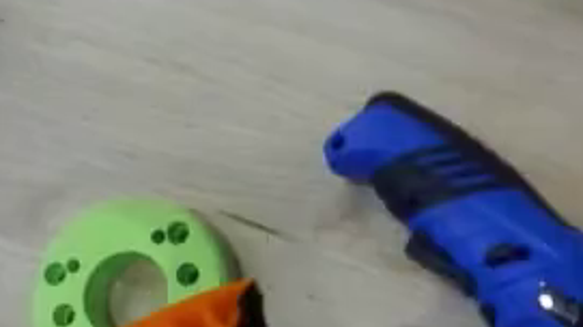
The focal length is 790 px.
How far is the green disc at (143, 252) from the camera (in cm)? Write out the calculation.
Physical size: about 8.3 cm
Endpoints: (33, 309), (204, 222)
Apparent size = sqrt((204 - 33)^2 + (309 - 222)^2) = 192 px
Depth = focal length * physical size / apparent size = 790 * 8.3 / 192 = 34.2 cm
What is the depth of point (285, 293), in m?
0.348
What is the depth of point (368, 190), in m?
0.352
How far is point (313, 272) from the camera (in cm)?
34.8
